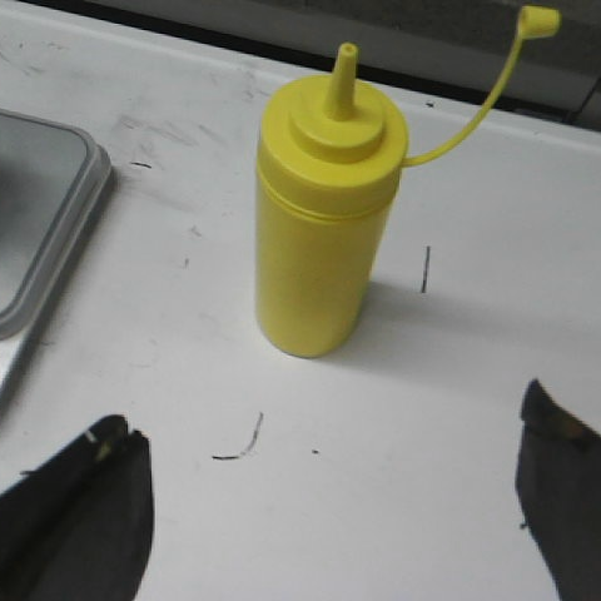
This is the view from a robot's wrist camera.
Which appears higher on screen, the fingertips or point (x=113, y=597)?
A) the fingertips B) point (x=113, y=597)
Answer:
A)
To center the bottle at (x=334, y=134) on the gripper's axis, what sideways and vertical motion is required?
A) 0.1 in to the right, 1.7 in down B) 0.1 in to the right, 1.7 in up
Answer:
B)
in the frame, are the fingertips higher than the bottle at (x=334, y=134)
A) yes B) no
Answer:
B)
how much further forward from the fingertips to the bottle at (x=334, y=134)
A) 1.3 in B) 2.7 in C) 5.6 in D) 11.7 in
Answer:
C)
